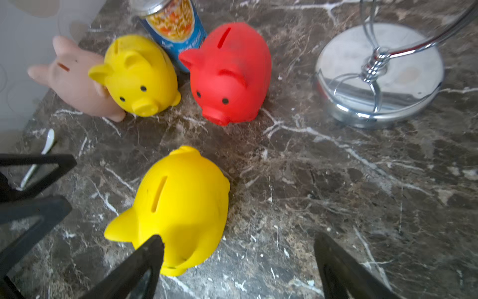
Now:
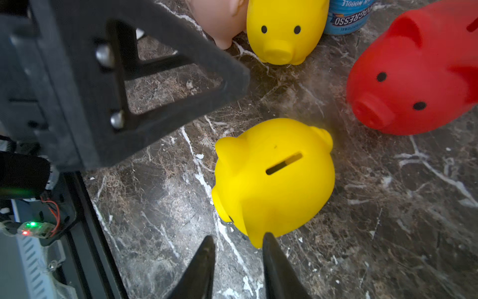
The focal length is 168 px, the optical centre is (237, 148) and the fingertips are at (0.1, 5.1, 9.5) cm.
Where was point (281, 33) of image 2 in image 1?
[135, 95]
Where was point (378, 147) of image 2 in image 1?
[250, 133]
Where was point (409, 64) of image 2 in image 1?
[202, 80]
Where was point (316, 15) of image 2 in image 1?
[151, 72]
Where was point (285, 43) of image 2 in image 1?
[144, 99]
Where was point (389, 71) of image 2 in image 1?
[198, 89]
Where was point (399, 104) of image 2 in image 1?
[217, 104]
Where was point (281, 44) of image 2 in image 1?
[141, 102]
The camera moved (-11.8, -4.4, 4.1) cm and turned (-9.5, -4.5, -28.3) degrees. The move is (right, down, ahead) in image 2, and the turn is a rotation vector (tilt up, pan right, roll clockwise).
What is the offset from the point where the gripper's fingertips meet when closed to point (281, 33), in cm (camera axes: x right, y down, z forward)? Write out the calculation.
Match in image 1: (135, 95)
Lens distortion: small
Corrected for the turn = (135, 95) rotated by (9.5, 4.5, 28.3) degrees = (189, 24)
Disparity in x = 189 − 281 = -92 px
Pixels from centre = 189 − 237 = -48 px
Depth = (focal length × move right − pixels from centre × move ahead) ÷ disparity = (168 × (-11.8) − (-48) × 4.1) ÷ (-92) = (-1982.4 − (-196.8)) ÷ (-92) = -1785.6 ÷ (-92) = 19.4 cm
Right of the camera ≈ 5.0 cm
Down from the camera ≈ -12.5 cm
Offset = (right, down, depth) − fingertips = (5.0, -12.5, 19.4) − (0.1, 5.1, 9.5) = (4.9, -17.6, 9.9) cm
Between the fingers? no
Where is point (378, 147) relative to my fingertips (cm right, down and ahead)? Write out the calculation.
Match in image 1: (250, 133)
Lens distortion: small
Corrected for the turn = (250, 133) rotated by (9.5, 4.5, 28.3) degrees = (276, 117)
Disparity in x = 276 − 378 = -102 px
Pixels from centre = 276 − 237 = 39 px
Depth = (focal length × move right − pixels from centre × move ahead) ÷ disparity = (168 × (-11.8) − 39 × 4.1) ÷ (-102) = (-1982.4 − 159.9) ÷ (-102) = -2142.3 ÷ (-102) = 21.0 cm
Right of the camera = (x − centre x) × depth ÷ focal length = (378 − 237) × 21.0 ÷ 168 = 17.6 cm
Down from the camera = (y − centre y) × depth ÷ focal length = (147 − 148) × 21.0 ÷ 168 = -0.1 cm
Offset = (right, down, depth) − fingertips = (17.6, -0.1, 21.0) − (0.1, 5.1, 9.5) = (17.5, -5.2, 11.5) cm
Between the fingers? no
